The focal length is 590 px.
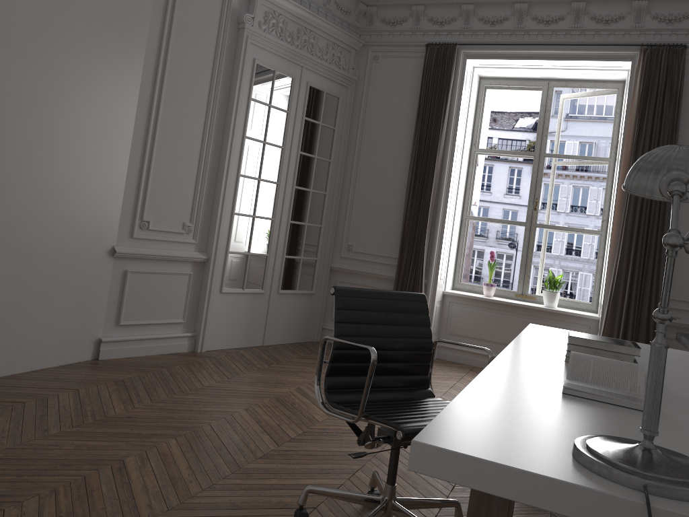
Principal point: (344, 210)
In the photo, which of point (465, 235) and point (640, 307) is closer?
point (640, 307)

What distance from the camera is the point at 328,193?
19.9 ft

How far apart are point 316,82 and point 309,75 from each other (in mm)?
118

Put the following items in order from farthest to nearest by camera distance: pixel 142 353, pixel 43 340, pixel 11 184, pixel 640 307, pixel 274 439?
pixel 640 307
pixel 142 353
pixel 43 340
pixel 11 184
pixel 274 439

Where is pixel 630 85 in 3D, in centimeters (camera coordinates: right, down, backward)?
(255, -111, -529)

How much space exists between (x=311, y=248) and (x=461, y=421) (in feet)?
15.2

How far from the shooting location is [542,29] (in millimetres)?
5576

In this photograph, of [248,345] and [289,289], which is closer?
[248,345]

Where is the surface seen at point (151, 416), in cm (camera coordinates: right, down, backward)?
(-105, 112, -324)

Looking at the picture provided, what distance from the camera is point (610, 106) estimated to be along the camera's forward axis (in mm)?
8627

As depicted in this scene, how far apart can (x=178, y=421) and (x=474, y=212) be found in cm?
669

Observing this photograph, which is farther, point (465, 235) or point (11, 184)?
point (465, 235)

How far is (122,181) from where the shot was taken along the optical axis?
429 cm

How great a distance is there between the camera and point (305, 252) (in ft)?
19.2

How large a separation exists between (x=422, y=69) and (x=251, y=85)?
1.88 m

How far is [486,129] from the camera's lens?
919 centimetres

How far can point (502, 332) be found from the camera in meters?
5.86

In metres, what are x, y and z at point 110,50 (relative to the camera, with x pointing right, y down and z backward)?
(-1.60, -1.09, -4.06)

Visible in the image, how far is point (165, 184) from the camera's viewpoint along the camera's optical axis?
459cm

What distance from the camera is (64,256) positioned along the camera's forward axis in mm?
3898

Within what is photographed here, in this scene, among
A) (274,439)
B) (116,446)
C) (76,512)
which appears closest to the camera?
(76,512)

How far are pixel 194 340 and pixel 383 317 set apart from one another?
9.65ft

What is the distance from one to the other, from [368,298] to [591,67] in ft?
14.4
